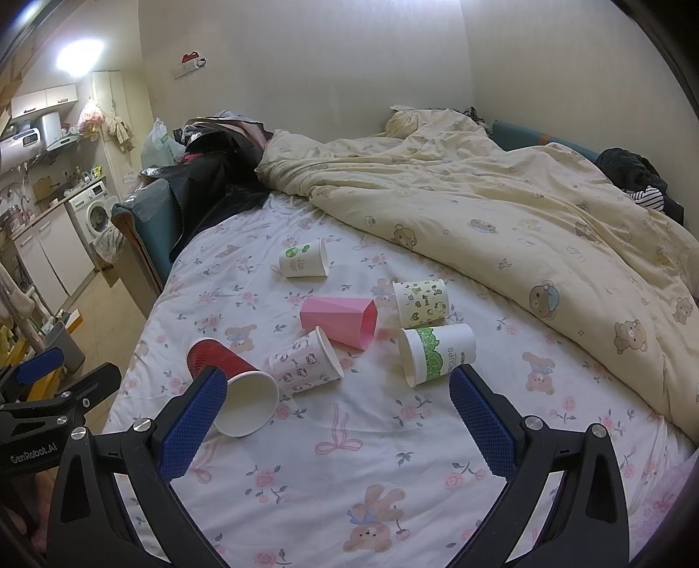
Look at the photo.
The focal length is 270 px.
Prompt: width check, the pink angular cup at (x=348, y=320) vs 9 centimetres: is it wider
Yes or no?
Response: No.

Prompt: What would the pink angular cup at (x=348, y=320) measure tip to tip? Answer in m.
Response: Estimated 0.104 metres.

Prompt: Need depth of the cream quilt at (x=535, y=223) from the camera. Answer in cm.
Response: 42.5 centimetres.

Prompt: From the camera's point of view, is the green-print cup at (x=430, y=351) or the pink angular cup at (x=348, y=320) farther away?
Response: The pink angular cup.

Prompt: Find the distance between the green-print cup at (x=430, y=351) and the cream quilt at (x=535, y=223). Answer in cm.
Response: Approximately 39.4 centimetres.

